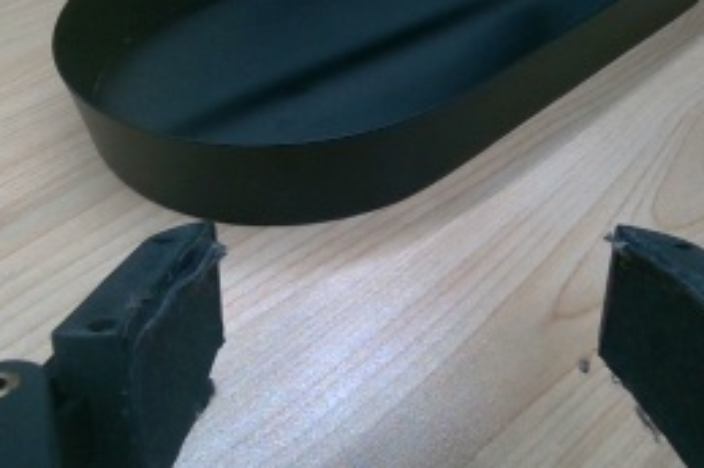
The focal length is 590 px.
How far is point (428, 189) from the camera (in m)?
0.179
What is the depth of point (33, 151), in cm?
19.8
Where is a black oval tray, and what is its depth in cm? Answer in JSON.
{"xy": [311, 47], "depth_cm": 23.0}
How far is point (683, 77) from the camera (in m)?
0.211
